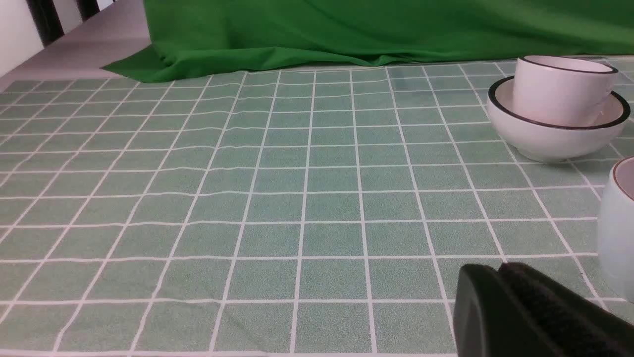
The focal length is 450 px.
**Estimate the distance between the camera and the point at (554, 341).
a) 8.5 centimeters
b) 3.3 centimeters
c) 5.3 centimeters**
a

**Out of the point at (235, 21) and the point at (44, 197), which one is the farther away?
a) the point at (44, 197)
b) the point at (235, 21)**
b

**The point at (455, 163) and the point at (586, 328): which one is nearer to the camera?
a) the point at (455, 163)
b) the point at (586, 328)**
b

**In this picture, how far from the camera is the point at (217, 235)?
a) 34.1 centimeters
b) 297.4 centimeters
c) 70.2 centimeters
d) 144.5 centimeters**
a

